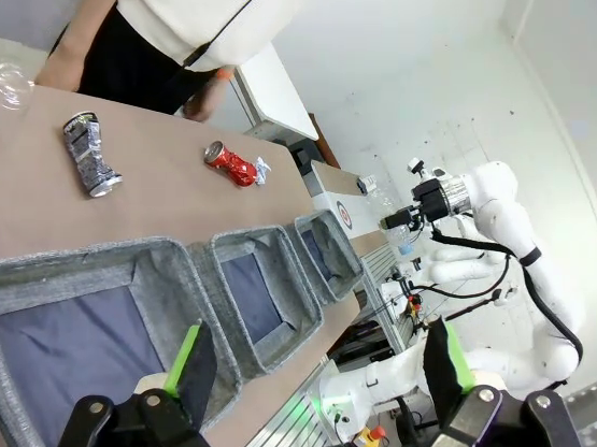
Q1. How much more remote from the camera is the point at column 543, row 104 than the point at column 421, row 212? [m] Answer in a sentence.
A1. Depth-wise, the point at column 543, row 104 exceeds the point at column 421, row 212 by 2.22 meters.

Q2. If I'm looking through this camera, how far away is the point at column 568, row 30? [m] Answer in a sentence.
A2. The range from the camera to the point at column 568, row 30 is 2.23 meters.

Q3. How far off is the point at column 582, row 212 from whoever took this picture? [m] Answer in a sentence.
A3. The point at column 582, row 212 sits 2.91 meters from the camera.

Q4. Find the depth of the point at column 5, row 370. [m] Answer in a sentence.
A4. Relative to the camera, the point at column 5, row 370 sits at a depth of 0.22 meters.

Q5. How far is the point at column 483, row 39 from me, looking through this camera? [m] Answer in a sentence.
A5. As far as I can tell, the point at column 483, row 39 is 3.25 meters from the camera.

